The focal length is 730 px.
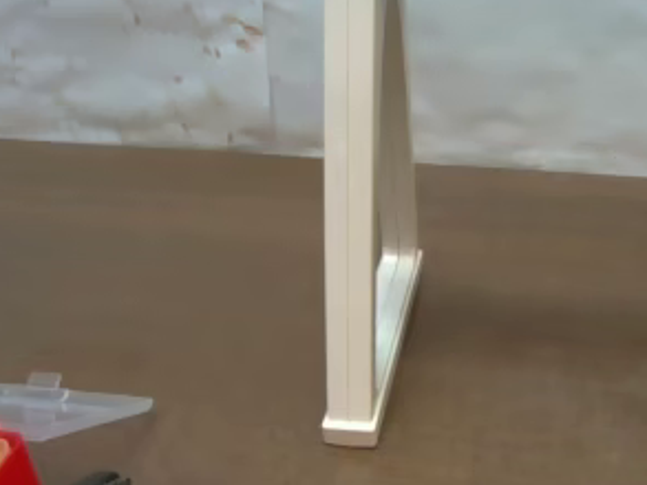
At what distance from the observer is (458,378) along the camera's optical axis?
0.380 m

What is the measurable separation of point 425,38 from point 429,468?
0.376m

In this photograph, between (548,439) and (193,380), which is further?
(193,380)

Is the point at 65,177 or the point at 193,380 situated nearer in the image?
the point at 193,380

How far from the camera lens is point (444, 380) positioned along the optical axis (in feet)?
1.245

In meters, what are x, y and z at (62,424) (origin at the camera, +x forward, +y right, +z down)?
(0.375, -0.121, 0.088)

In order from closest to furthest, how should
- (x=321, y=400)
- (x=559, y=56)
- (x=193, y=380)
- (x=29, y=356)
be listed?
(x=321, y=400)
(x=193, y=380)
(x=29, y=356)
(x=559, y=56)

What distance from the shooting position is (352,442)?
345 mm

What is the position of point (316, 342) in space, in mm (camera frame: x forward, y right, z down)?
(418, -2, 57)

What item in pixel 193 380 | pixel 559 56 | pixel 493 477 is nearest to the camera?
pixel 493 477

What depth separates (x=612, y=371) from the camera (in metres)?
0.370

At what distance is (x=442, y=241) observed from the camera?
508 mm

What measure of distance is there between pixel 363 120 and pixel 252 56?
35.2 centimetres

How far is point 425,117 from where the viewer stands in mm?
614

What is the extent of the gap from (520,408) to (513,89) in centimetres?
31.7

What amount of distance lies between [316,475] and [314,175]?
33.1 centimetres

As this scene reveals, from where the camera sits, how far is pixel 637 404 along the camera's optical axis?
345 mm

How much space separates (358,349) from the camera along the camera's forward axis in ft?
1.093

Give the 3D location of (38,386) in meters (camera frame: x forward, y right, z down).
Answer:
(0.402, -0.141, 0.074)

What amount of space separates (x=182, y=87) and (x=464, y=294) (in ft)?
1.118

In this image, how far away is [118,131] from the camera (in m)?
0.699

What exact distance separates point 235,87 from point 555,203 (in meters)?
0.290

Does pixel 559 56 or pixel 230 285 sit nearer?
pixel 230 285
